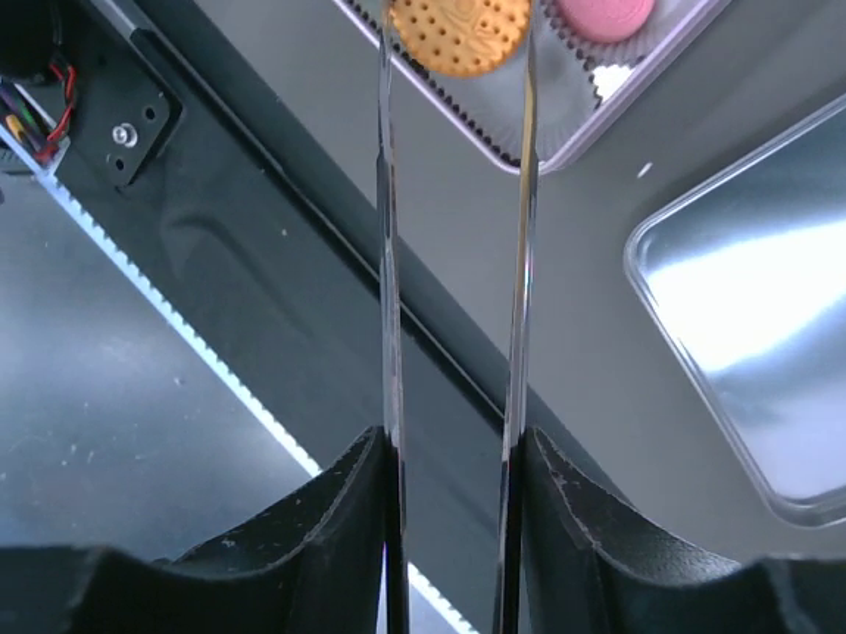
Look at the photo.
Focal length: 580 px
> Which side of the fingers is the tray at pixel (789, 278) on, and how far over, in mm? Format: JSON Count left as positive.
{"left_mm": -155}
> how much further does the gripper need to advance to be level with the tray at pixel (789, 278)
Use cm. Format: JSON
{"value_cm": 12.1}
